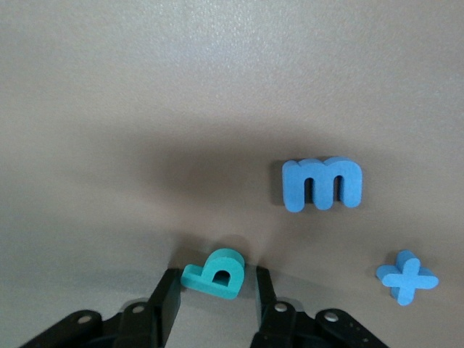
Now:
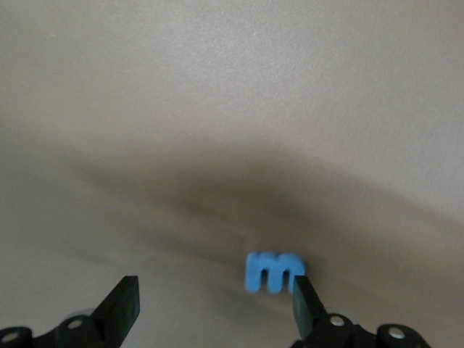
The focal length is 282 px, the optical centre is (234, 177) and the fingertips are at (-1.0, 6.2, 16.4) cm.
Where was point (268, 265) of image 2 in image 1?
[312, 173]
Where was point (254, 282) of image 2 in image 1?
[298, 198]
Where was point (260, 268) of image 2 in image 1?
[302, 178]
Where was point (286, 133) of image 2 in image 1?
out of view
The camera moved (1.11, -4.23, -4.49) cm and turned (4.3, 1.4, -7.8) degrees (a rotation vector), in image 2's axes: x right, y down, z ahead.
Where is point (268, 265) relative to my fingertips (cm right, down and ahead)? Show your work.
Match in image 1: (312, 173)
Lens distortion: small
With the camera's turn undone = (312, 173) rotated by (-4.3, -1.4, 7.8) degrees = (303, 204)
Parallax in y = 204 − 265 = -61 px
Pixels from centre = 204 − 177 = 27 px
Depth = (focal length × move down − pixels from centre × move ahead) / parallax = (282 × (-4.23) − 27 × (-4.49)) / (-61) = (-1192.86 − (-121.23)) / (-61) = -1071.63 / (-61) = 17.6 cm
Right of the camera = (x − centre x) × depth / focal length = (268 − 234) × 17.6 / 282 = 2.1 cm
Down from the camera = (y − centre y) × depth / focal length = (265 − 177) × 17.6 / 282 = 5.5 cm
From the fingertips = (right, down, depth) − fingertips = (2.1, 5.5, 17.6) − (-1.0, 6.2, 16.4) = (3.1, -0.7, 1.2) cm
Between the fingers? maybe
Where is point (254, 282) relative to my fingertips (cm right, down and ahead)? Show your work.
Match in image 1: (298, 198)
Lens distortion: small
With the camera's turn undone = (298, 198) rotated by (-4.3, -1.4, 7.8) degrees = (286, 227)
Parallax in y = 227 − 282 = -55 px
Pixels from centre = 227 − 177 = 50 px
Depth = (focal length × move down − pixels from centre × move ahead) / parallax = (282 × (-4.23) − 50 × (-4.49)) / (-55) = (-1192.86 − (-224.5)) / (-55) = -968.36 / (-55) = 17.6 cm
Right of the camera = (x − centre x) × depth / focal length = (254 − 234) × 17.6 / 282 = 1.2 cm
Down from the camera = (y − centre y) × depth / focal length = (282 − 177) × 17.6 / 282 = 6.6 cm
From the fingertips = (right, down, depth) − fingertips = (1.2, 6.6, 17.6) − (-1.0, 6.2, 16.4) = (2.2, 0.4, 1.2) cm
Between the fingers? maybe
